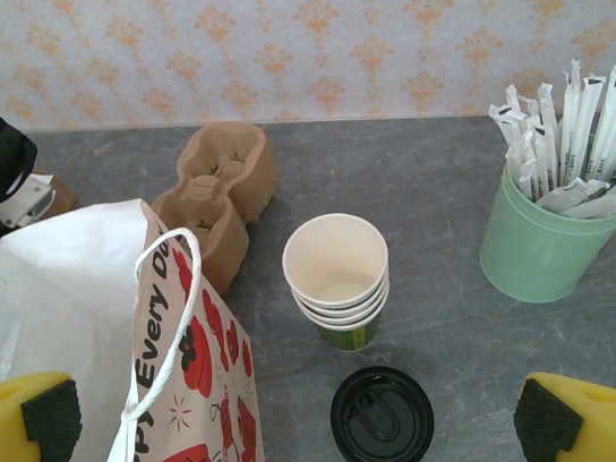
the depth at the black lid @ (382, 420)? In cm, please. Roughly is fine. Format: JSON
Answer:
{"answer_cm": 41}
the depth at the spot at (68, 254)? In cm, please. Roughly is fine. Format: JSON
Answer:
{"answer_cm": 33}
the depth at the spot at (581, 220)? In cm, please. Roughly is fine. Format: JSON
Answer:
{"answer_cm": 36}
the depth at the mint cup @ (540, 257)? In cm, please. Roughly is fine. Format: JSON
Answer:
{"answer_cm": 42}
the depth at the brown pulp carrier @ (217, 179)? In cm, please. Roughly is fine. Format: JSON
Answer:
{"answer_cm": 52}
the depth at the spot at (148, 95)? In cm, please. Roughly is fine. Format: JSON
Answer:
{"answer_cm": 73}
